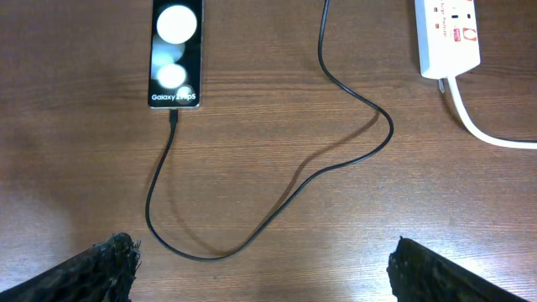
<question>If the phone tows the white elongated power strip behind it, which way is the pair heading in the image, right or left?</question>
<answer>left</answer>
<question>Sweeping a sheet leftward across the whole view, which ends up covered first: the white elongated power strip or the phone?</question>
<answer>the white elongated power strip</answer>
